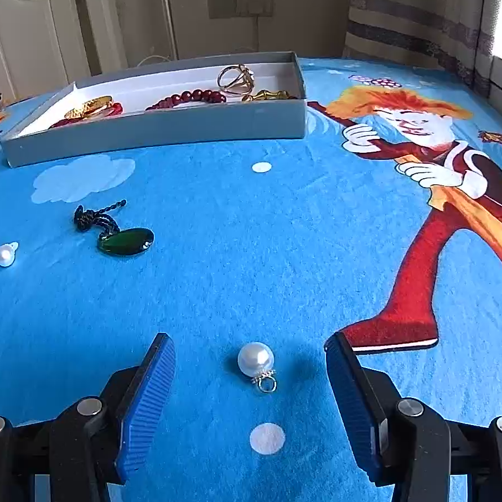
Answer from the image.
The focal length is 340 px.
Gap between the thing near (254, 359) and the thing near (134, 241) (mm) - 83 mm
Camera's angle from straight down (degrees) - 44°
